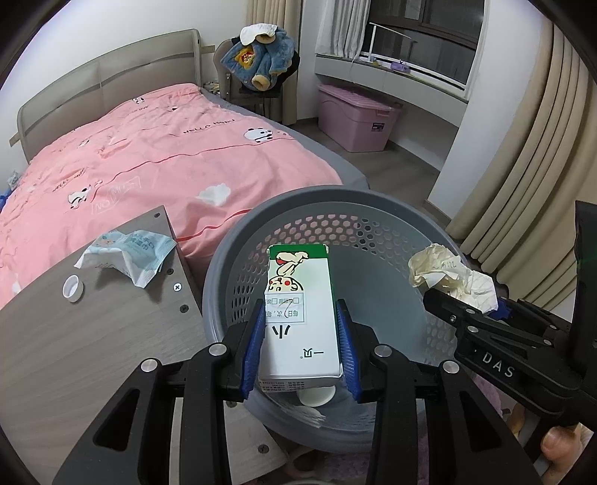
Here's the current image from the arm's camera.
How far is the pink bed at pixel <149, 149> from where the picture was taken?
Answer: 0.443 meters
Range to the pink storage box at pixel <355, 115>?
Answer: 1.445 meters
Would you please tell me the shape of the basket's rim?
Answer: The basket's rim is round.
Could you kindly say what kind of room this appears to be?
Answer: A bedroom.
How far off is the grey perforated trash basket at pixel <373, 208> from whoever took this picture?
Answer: 0.264 meters
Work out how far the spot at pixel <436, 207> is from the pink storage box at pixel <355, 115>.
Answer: 0.881 meters
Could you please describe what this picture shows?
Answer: A black gripper with blue pads holds a white and green carton over a grey perforated basket, while a second gripper holds a crumpled pale item, with a bed with pink bedding behind them.
